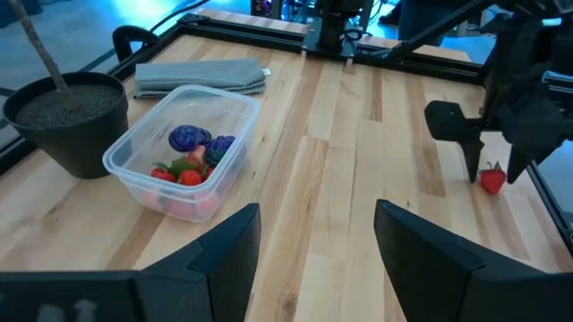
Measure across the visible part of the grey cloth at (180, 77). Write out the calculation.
Real size ≈ 23.0 cm
Endpoints: (135, 79), (264, 75)
Apparent size = √((264 - 135)² + (79 - 75)²) = 129 px
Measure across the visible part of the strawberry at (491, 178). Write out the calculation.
Real size ≈ 3.8 cm
Endpoints: (484, 188), (501, 167)
Apparent size = √((501 - 484)² + (188 - 167)²) = 27 px
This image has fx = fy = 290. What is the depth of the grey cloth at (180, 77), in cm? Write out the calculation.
Depth = focal length × real size / apparent size = 290 × 23.0 / 129 = 51.7 cm
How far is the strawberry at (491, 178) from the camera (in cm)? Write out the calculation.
Depth = focal length × real size / apparent size = 290 × 3.8 / 27 = 40.8 cm
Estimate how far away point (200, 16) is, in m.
0.755
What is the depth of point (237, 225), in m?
0.084
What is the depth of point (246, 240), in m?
0.083
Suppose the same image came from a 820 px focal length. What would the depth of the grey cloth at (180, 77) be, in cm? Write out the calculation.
Depth = focal length × real size / apparent size = 820 × 23.0 / 129 = 146.2 cm
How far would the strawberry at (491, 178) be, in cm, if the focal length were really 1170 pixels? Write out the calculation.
Depth = focal length × real size / apparent size = 1170 × 3.8 / 27 = 164.7 cm
